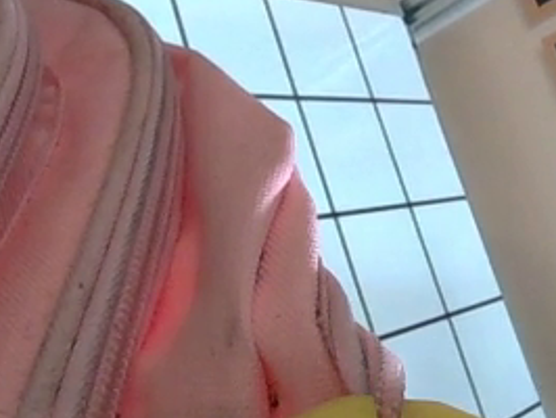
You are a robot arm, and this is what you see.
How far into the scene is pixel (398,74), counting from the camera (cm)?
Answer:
Roughly 78.3 cm from the viewpoint.
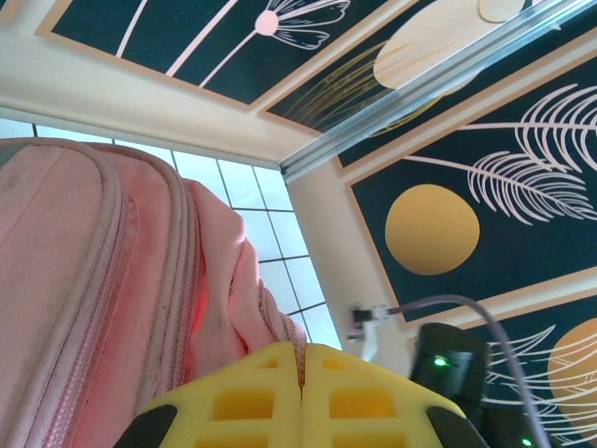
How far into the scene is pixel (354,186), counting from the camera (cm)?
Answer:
Roughly 86.3 cm from the viewpoint.
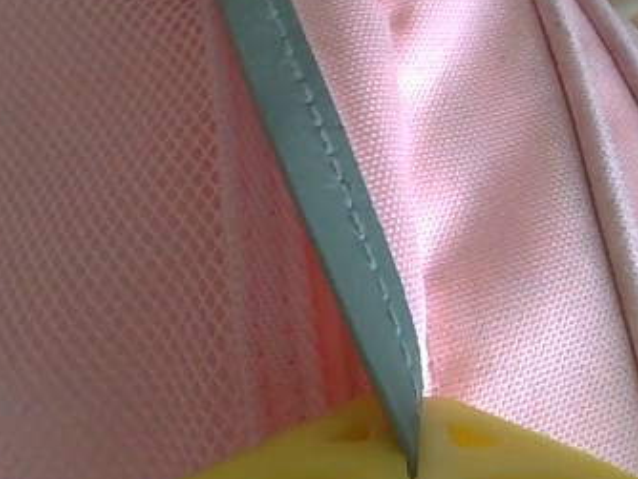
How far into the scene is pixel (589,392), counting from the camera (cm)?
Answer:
Roughly 11.9 cm from the viewpoint.
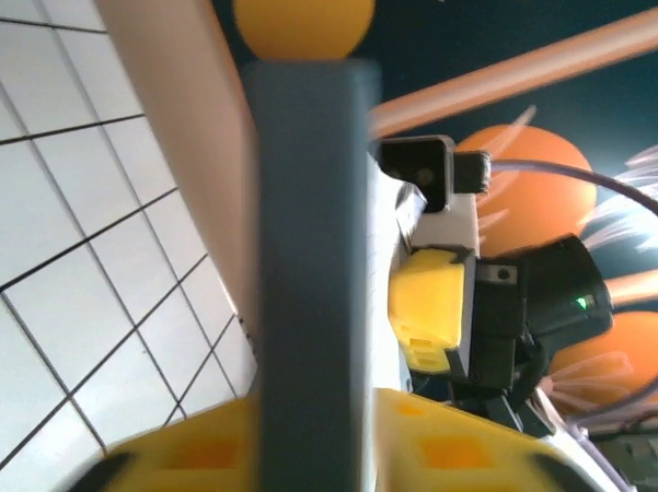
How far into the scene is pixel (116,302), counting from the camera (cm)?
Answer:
Roughly 42.1 cm from the viewpoint.
